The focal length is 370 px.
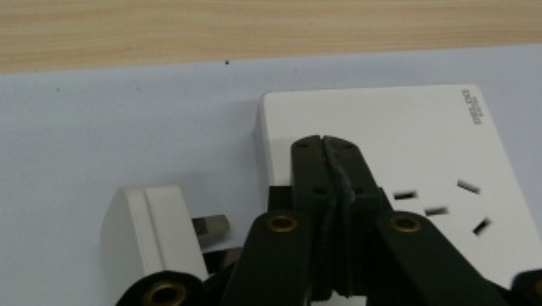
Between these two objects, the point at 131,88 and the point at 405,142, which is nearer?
the point at 405,142

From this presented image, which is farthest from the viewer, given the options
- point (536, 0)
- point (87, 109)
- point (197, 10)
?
point (536, 0)

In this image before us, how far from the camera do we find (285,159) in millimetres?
114

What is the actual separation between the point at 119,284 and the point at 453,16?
0.225 meters

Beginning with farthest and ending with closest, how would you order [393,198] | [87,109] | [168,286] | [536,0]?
[536,0] > [87,109] > [393,198] > [168,286]

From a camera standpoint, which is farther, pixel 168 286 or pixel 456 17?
pixel 456 17

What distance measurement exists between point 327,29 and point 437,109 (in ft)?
0.312

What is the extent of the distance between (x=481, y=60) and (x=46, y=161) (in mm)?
194

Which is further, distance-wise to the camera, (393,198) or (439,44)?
(439,44)

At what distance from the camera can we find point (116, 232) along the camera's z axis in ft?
0.336

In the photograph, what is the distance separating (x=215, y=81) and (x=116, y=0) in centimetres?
8.7

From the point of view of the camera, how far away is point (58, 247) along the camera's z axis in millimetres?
124

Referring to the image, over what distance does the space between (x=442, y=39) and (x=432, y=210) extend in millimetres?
136

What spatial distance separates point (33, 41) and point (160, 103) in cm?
8.4

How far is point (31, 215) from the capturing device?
0.420 feet

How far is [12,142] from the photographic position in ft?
0.456

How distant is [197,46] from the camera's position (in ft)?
0.627

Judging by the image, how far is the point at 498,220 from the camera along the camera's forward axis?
0.370 feet

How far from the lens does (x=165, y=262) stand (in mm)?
90

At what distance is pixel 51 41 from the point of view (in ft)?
0.607

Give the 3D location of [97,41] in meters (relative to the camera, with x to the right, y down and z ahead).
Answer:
(-0.084, -0.055, 0.187)

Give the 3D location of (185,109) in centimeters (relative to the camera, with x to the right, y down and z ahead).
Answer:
(-3.4, -1.8, 15.1)

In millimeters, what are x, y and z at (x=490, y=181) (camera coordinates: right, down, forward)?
(74, 10, 119)
